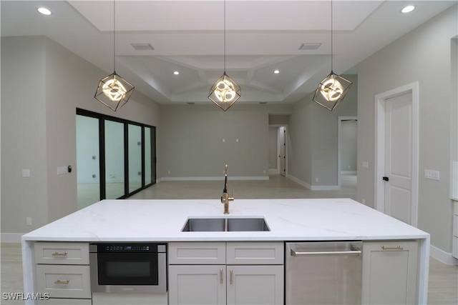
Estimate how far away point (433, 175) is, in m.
2.783
